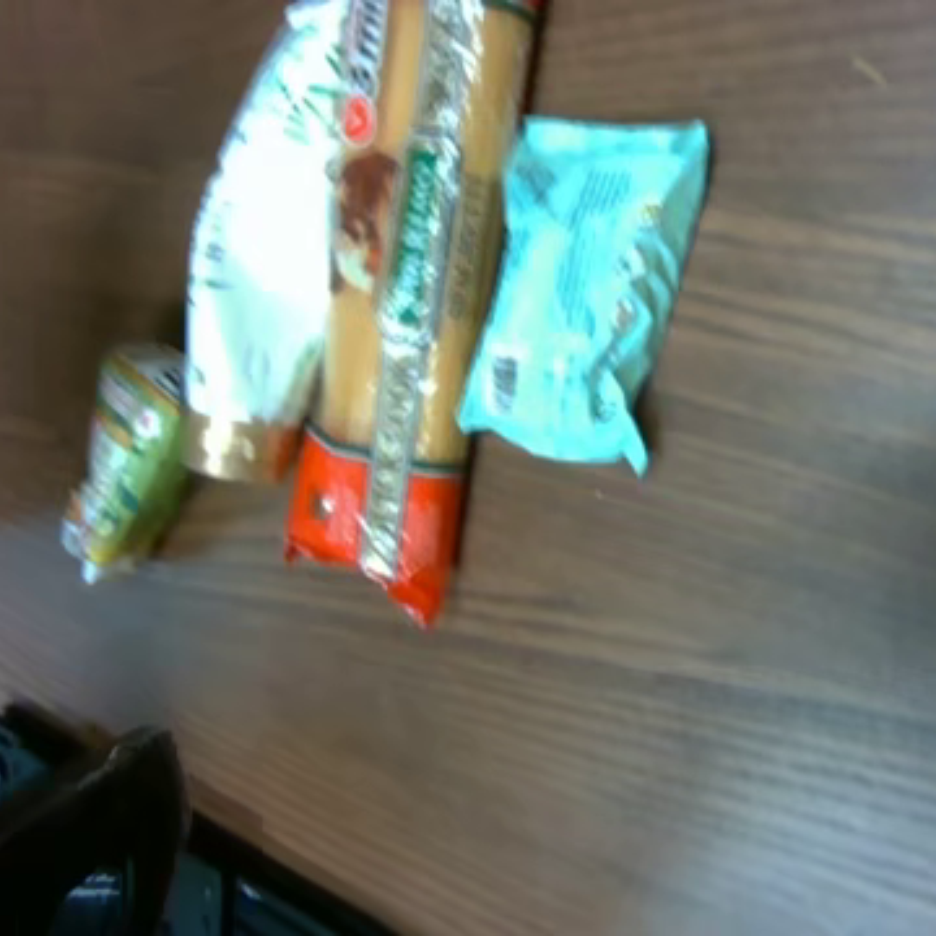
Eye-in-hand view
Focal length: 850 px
**Question:** Would pushing the packet at x=123, y=503 to the left, as seen from the camera, move it toward the teal pouch?
**Answer:** no

**Question:** If the photo were rotated 90 degrees counterclockwise, would the packet at x=123, y=503 appear below or above the teal pouch?
**Answer:** below

**Question:** Scanning upward from the bottom edge of the image, which of the packet at x=123, y=503 or the teal pouch do you hit last?
**Answer:** the teal pouch

